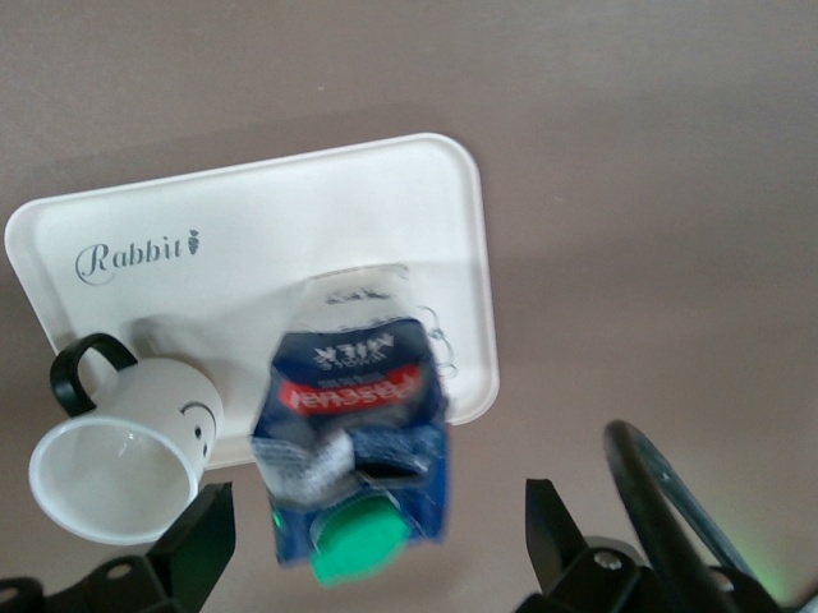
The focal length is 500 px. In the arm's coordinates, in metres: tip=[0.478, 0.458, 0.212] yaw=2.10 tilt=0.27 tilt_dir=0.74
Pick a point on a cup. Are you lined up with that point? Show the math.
Cup: at (115, 473)
Spot straight below the gripper: (379, 470)
Gap right in the picture ≈ -0.184 m
Gap up in the picture ≈ -0.113 m
Picture right, in the arm's axes = (cos(yaw), sin(yaw)) = (cos(2.10), sin(2.10)) = (-0.505, 0.863)
Picture up, in the arm's axes = (-sin(yaw), cos(yaw)) = (-0.863, -0.505)
Move = gap right × picture right + gap up × picture up = -0.184 × (-0.505, 0.863) + (-0.113) × (-0.863, -0.505) = (0.190, -0.102) m
Goal = tip + move = (0.478, 0.458) + (0.190, -0.102) = (0.668, 0.356) m
Distance to move = √(0.190² + (-0.102)²) = 0.216 m
Lined up (within 0.02 m)? 0.216 ≥ 0.02, so no
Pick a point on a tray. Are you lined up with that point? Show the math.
Tray: at (188, 267)
Spot straight below the gripper: (379, 470)
Gap right in the picture ≈ -0.128 m
Gap up in the picture ≈ 0.018 m
Picture right, in the arm's axes = (cos(yaw), sin(yaw)) = (cos(2.10), sin(2.10)) = (-0.505, 0.863)
Picture up, in the arm's axes = (-sin(yaw), cos(yaw)) = (-0.863, -0.505)
Move = gap right × picture right + gap up × picture up = -0.128 × (-0.505, 0.863) + 0.018 × (-0.863, -0.505) = (0.049, -0.120) m
Goal = tip + move = (0.478, 0.458) + (0.049, -0.120) = (0.527, 0.338) m
Distance to move = √(0.049² + (-0.120)²) = 0.130 m
Lined up (within 0.02 m)? 0.130 ≥ 0.02, so no
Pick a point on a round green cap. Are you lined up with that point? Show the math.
Round green cap: at (364, 535)
Spot straight below the gripper: (379, 470)
Gap right in the picture ≈ -0.005 m
Gap up in the picture ≈ -0.019 m
Picture right, in the arm's axes = (cos(yaw), sin(yaw)) = (cos(2.10), sin(2.10)) = (-0.505, 0.863)
Picture up, in the arm's axes = (-sin(yaw), cos(yaw)) = (-0.863, -0.505)
Move = gap right × picture right + gap up × picture up = -0.005 × (-0.505, 0.863) + (-0.019) × (-0.863, -0.505) = (0.019, 0.005) m
Goal = tip + move = (0.478, 0.458) + (0.019, 0.005) = (0.497, 0.463) m
Distance to move = √(0.019² + 0.005²) = 0.01965 m
Lined up (within 0.02 m)? 0.01965 < 0.02, so yes
